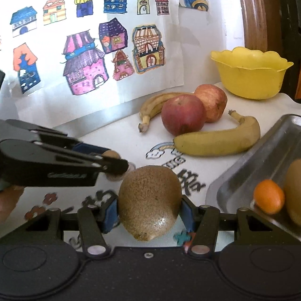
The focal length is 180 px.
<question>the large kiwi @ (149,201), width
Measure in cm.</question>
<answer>about 4.4 centimetres</answer>
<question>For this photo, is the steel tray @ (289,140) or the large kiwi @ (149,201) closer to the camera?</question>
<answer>the large kiwi</answer>
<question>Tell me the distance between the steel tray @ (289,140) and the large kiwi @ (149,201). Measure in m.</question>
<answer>about 0.258 metres</answer>
